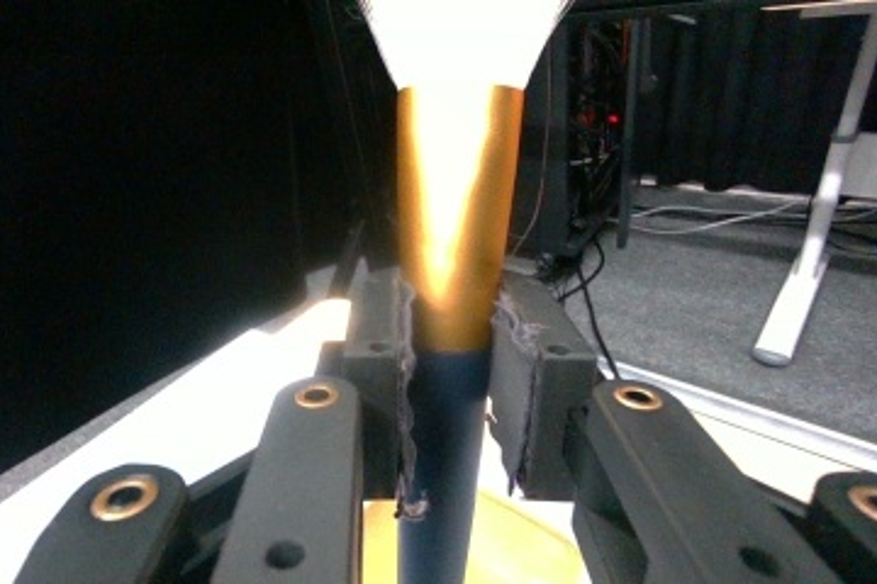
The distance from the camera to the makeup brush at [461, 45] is 79 millimetres.
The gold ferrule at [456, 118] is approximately 18 millimetres in width.
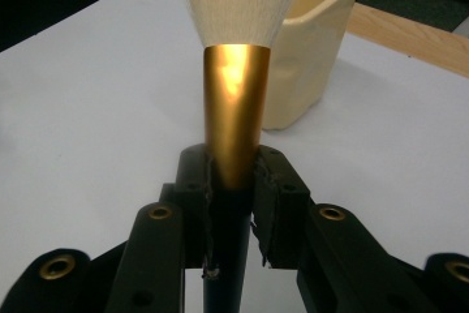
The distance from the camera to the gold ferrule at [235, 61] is 81 millimetres.
